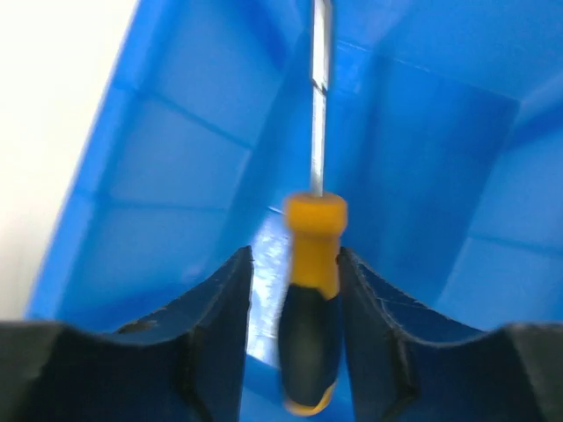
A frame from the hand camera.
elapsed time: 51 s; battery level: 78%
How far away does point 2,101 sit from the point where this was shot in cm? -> I'd say 27.2 cm.
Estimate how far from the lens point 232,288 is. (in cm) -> The depth is 10.3 cm.
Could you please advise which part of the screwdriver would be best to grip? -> Grip it by the handle.
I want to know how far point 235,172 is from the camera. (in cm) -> Looks like 20.7 cm.
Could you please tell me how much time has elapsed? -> 51 s
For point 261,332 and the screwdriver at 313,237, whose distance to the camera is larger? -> Point 261,332 is farther.
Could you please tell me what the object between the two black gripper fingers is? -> A screwdriver.
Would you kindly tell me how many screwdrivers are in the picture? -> There is one screwdriver.
